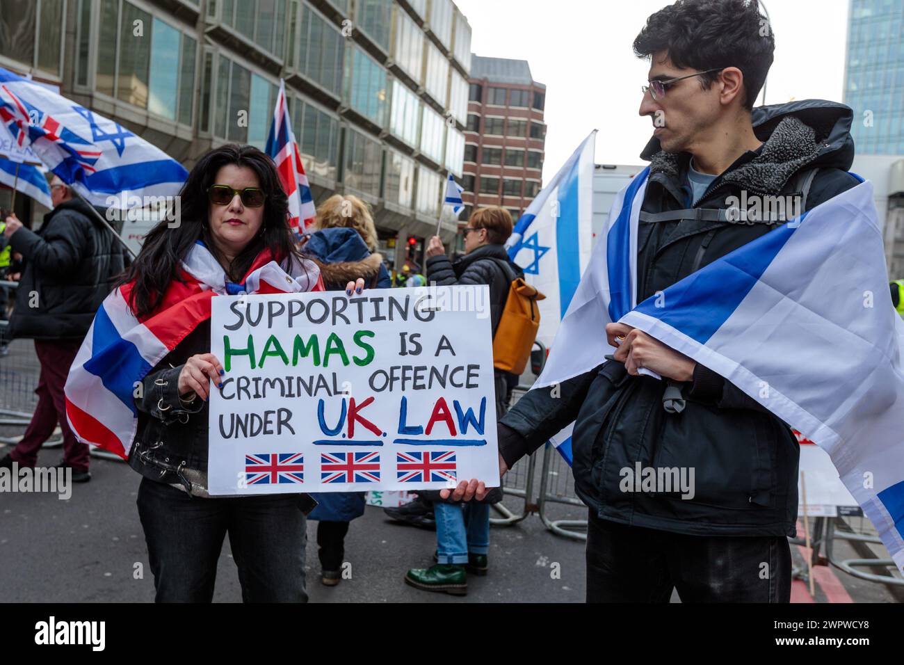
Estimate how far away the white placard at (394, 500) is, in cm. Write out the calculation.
Edge pixels: (365, 497), (417, 497)
True size ~ 32.0 cm
Size in pixels = 417 - 365 = 52 px
Focal length ~ 760 px
Distance = focal length * true size / size in pixels = 760 * 32.0 / 52 = 467.7 cm
